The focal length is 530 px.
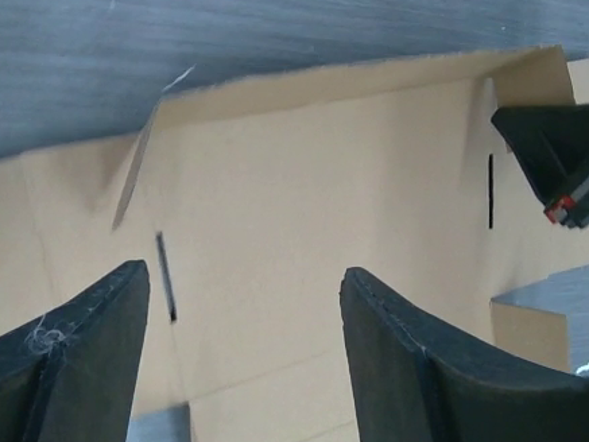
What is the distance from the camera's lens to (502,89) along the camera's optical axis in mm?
381

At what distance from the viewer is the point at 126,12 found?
29.8 cm

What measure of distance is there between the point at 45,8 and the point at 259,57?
0.130 meters

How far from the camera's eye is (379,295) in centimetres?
11.8

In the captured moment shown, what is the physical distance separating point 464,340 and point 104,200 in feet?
0.852

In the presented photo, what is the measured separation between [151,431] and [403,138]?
10.54 inches

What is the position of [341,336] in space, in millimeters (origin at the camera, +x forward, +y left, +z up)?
(393, -34, -84)

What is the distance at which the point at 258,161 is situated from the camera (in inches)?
13.60

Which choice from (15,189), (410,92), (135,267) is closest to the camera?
(135,267)

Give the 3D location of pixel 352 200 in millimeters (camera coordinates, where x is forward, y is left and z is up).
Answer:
(380, -40, 15)

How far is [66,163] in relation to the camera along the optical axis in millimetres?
296

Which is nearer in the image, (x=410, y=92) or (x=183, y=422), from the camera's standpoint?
(x=183, y=422)

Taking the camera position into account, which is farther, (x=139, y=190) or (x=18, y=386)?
(x=139, y=190)

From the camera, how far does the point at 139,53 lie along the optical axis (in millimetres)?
304

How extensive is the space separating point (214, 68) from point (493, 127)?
0.746 feet

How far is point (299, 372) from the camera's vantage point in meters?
0.383

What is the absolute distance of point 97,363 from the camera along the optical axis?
0.099m

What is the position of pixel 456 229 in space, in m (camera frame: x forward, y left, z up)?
(0.423, -0.125, -0.007)

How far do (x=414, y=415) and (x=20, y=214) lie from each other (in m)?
0.272

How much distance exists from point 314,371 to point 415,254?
116 millimetres

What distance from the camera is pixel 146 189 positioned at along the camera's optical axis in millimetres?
318

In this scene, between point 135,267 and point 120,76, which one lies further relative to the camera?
point 120,76

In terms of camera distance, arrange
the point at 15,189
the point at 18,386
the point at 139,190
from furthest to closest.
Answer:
the point at 139,190 → the point at 15,189 → the point at 18,386
